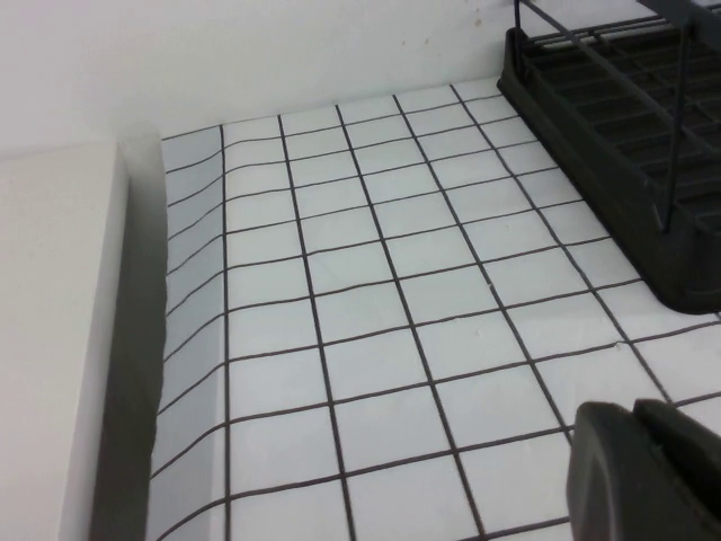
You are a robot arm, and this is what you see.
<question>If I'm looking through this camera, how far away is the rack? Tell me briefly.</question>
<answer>The depth is 424 millimetres.</answer>
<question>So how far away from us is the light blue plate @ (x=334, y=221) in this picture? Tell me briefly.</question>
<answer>There isn't a light blue plate in this view.</answer>
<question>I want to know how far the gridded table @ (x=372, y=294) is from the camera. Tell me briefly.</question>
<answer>That's 358 millimetres.</answer>
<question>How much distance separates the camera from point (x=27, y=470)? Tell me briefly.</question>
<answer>About 287 millimetres from the camera.</answer>
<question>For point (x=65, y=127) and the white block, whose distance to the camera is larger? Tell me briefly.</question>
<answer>It would be point (x=65, y=127).</answer>
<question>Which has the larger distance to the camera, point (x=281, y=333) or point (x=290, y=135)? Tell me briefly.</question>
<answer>My answer is point (x=290, y=135).</answer>
